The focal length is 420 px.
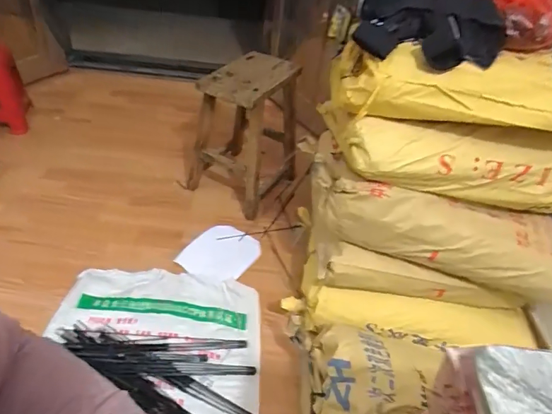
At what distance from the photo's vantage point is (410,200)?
1.06 meters

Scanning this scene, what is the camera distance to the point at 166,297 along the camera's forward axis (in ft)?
4.36

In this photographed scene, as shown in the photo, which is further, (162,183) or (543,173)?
(162,183)

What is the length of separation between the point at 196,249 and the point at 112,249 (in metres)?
0.30

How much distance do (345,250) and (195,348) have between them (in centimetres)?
51.9

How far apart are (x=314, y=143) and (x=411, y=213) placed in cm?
40.6

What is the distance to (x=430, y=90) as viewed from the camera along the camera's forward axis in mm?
935

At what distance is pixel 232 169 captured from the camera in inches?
64.95

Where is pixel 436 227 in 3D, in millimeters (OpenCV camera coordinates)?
(388, 47, 1055)

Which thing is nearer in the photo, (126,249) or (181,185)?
(126,249)

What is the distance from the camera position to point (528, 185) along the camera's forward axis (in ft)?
3.46

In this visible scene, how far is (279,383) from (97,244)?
0.80 metres

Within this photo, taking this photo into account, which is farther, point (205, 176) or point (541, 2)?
point (205, 176)

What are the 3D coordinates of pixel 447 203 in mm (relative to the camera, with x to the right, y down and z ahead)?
(435, -10, 1105)

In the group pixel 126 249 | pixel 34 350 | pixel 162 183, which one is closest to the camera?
pixel 34 350

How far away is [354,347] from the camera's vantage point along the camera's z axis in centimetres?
101.2

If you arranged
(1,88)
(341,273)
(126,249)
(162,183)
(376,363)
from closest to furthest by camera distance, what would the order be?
1. (376,363)
2. (341,273)
3. (126,249)
4. (162,183)
5. (1,88)

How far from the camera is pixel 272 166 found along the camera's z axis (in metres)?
1.96

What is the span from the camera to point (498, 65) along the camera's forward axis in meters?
0.94

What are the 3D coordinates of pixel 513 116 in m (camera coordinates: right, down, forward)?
(0.510, -0.197, 0.937)

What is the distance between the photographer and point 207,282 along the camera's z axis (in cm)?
141.5

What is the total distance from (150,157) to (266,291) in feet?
3.39

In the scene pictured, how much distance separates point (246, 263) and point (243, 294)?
14.0cm
